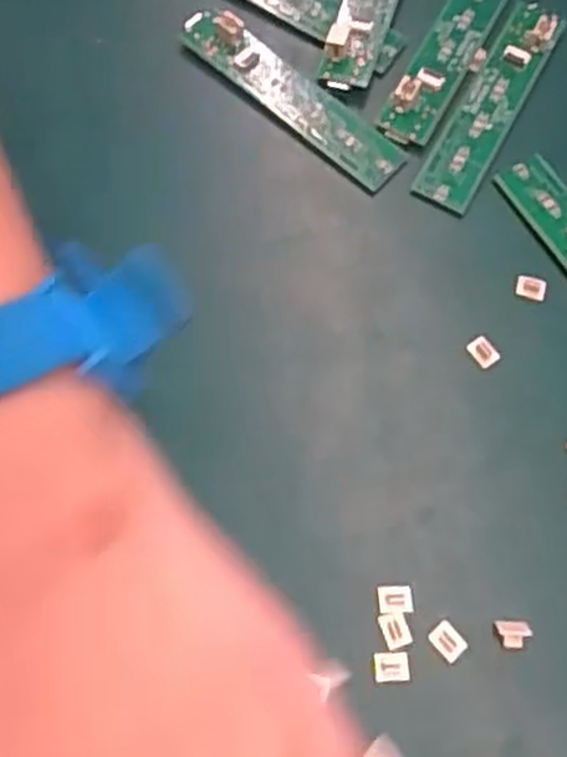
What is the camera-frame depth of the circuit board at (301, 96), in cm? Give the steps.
Opposite edges: (191, 16), (390, 177)
Real span across the line of sight ~ 8.0 cm
Span in the image = sqrt((390 - 191)**2 + (177 - 16)**2) = 256 px
Focal length ~ 900 px
Depth = focal length * real span / span in the image = 900 * 8.0 / 256 = 28.1 cm
